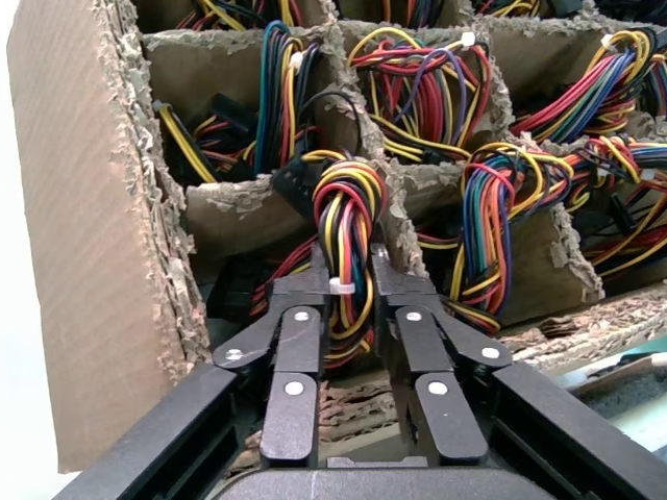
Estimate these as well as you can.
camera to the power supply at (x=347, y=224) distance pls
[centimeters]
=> The power supply at (x=347, y=224) sits about 14.2 cm away.
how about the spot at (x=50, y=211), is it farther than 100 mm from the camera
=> Yes.
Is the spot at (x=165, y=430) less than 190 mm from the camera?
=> Yes.
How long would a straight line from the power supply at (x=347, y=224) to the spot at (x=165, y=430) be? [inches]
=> About 3.2 in, straight-line.
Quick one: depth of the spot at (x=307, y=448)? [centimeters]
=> That's 7.4 cm.
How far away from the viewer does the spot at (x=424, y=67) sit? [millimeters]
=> 209 mm or so.
